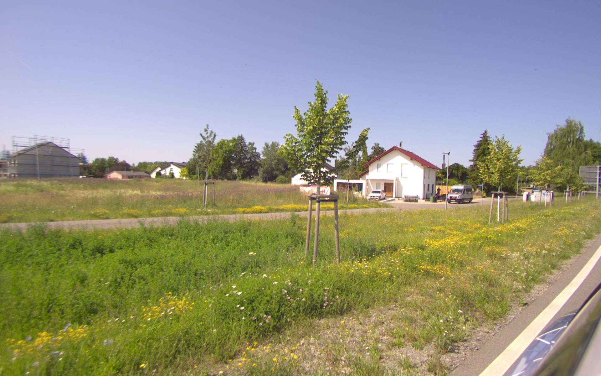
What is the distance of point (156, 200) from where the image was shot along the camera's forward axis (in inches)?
830

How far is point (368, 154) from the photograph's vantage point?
76825 millimetres

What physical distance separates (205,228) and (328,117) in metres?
6.30

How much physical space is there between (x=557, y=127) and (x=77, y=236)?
8614 cm

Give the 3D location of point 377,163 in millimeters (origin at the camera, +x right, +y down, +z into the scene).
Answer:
(13798, -3411, 53021)

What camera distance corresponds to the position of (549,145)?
70042mm

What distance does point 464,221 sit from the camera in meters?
16.0

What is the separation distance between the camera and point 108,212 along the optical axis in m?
14.9

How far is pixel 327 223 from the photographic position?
47.8 feet

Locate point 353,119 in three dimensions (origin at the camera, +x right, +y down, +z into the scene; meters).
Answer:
(1.18, -1.29, 6.44)

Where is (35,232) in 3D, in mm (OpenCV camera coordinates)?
(-6788, 1209, 8073)

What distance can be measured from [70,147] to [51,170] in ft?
20.6

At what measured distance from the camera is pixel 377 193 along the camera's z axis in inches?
1818

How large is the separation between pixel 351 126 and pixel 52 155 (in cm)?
8300

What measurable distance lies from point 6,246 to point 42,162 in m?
77.9

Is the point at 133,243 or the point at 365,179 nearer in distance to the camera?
the point at 133,243

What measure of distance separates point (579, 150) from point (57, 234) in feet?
284

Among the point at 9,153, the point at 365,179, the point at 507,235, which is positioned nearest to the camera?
the point at 507,235

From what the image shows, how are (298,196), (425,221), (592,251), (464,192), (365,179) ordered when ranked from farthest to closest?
(365,179), (464,192), (298,196), (425,221), (592,251)

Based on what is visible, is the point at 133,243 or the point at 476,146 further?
the point at 476,146

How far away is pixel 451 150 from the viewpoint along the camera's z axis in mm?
26416

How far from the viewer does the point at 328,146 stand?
6.21m

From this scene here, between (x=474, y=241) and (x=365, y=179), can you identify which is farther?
(x=365, y=179)
